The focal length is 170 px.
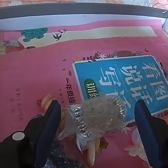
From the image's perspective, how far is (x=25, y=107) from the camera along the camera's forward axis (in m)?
0.157

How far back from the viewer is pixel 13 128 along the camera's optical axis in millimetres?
144

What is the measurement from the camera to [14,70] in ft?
0.579

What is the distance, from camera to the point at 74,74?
185 millimetres

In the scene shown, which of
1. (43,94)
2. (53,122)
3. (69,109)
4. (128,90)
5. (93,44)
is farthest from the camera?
(93,44)

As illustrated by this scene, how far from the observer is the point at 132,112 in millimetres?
174

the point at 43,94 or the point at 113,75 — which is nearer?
the point at 43,94

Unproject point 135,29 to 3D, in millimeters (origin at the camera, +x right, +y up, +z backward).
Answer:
(84, 88, -257)

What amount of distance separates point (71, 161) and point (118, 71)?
4.81 inches

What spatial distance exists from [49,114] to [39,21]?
0.154 meters

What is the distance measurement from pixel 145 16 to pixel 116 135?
0.204 metres

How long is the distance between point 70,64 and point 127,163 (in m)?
0.123

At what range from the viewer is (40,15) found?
0.669 ft

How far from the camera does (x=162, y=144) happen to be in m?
0.073

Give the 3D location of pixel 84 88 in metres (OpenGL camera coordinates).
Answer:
(0.000, -0.005, -0.178)

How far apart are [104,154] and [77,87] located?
0.074 m

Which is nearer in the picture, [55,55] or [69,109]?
[69,109]

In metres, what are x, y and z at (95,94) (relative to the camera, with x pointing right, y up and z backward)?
(0.012, -0.012, -0.177)

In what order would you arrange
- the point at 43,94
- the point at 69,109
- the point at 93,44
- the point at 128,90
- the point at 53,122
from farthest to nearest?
the point at 93,44 → the point at 128,90 → the point at 43,94 → the point at 69,109 → the point at 53,122

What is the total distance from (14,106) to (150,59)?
0.613ft

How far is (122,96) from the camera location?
182mm

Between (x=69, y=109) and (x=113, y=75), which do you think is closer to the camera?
(x=69, y=109)

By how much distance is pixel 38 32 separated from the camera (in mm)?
213
